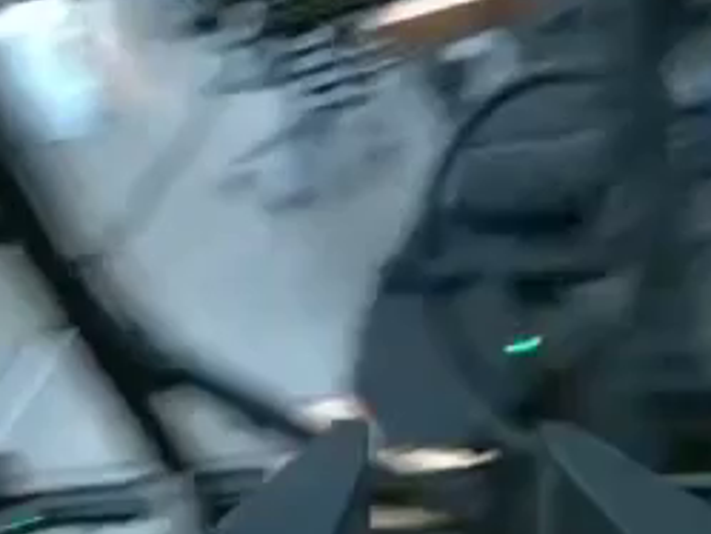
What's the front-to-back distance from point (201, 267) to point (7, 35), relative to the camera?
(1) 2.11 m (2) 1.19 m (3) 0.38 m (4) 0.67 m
(2)
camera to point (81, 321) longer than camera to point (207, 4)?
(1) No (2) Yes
(1)
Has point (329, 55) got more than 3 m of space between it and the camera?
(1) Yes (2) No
(2)
